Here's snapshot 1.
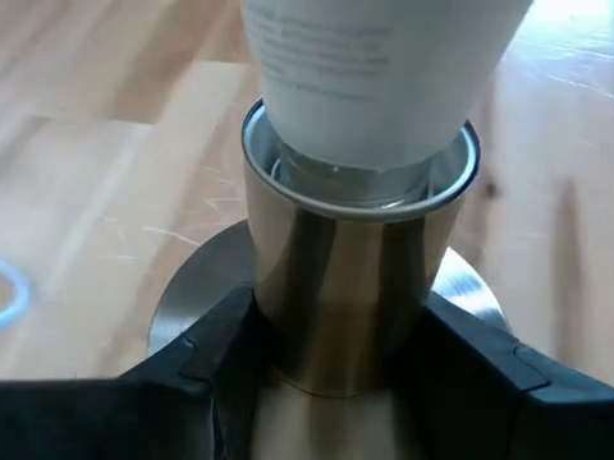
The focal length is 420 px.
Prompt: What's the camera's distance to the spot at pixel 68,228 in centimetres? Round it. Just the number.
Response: 19

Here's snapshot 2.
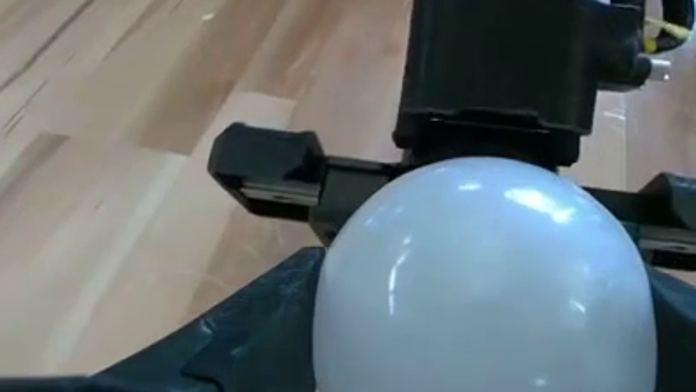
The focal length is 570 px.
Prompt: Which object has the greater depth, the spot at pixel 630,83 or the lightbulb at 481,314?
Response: spot at pixel 630,83

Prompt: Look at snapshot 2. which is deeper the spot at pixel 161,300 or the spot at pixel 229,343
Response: spot at pixel 161,300

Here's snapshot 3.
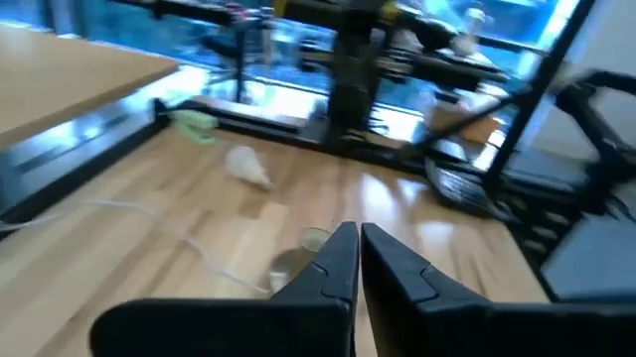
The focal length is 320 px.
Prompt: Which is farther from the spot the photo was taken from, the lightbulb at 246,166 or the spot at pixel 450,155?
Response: spot at pixel 450,155

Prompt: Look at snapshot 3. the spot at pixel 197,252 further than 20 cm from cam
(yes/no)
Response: Yes

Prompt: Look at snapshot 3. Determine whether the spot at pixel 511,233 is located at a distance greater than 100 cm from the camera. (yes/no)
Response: No

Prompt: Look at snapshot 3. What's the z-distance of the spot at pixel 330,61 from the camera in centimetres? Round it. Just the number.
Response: 50

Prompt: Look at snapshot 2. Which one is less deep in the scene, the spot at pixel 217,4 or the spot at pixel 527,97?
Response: spot at pixel 527,97

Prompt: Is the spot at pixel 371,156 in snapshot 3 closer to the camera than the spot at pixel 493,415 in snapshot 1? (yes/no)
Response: No

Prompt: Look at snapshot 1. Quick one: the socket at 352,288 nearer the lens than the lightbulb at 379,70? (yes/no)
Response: No

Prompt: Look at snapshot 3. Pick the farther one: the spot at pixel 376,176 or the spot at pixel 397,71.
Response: spot at pixel 376,176

